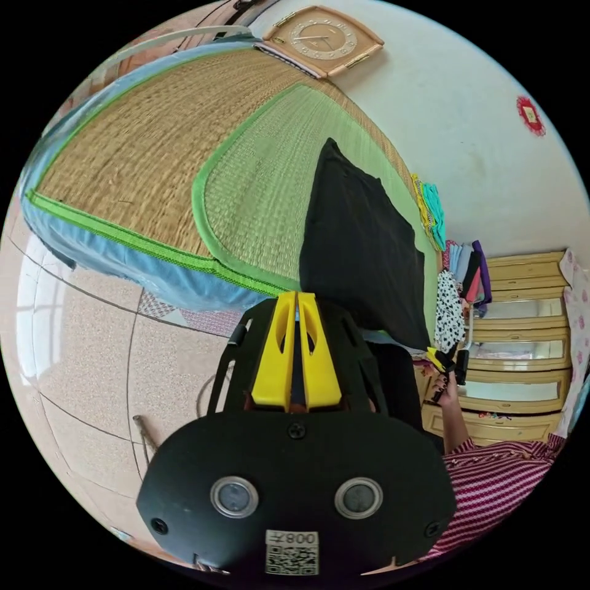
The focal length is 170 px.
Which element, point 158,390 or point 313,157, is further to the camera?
point 158,390

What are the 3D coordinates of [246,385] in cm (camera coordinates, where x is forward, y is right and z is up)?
(6.5, -2.1, -3.5)

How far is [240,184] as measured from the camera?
18.7 centimetres

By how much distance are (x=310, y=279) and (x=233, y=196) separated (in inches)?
5.79

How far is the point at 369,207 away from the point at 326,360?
0.38 m

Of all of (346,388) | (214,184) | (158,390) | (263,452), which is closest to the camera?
(263,452)

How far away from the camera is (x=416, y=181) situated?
678 millimetres

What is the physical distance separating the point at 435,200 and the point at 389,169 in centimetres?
39.2

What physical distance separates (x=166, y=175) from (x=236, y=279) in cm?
15.6

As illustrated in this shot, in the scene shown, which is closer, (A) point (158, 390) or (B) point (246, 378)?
(B) point (246, 378)

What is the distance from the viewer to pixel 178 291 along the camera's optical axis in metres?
0.20

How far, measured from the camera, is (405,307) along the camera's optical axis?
1.372 feet

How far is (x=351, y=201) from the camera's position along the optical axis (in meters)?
0.30

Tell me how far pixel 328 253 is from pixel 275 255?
0.285 ft

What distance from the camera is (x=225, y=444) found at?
0.04 metres

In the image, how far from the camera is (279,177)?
22.4 cm

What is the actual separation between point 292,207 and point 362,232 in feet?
0.50

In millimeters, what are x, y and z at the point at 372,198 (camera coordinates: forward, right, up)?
(346, 179, 245)

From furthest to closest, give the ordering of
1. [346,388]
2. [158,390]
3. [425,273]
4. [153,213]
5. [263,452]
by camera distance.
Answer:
[425,273] → [158,390] → [153,213] → [346,388] → [263,452]

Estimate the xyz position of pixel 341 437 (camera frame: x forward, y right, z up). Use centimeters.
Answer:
(4.4, 1.4, -4.4)

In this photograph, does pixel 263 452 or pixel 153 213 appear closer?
pixel 263 452

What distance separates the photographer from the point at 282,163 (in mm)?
224

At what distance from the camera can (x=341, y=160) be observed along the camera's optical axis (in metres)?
0.29
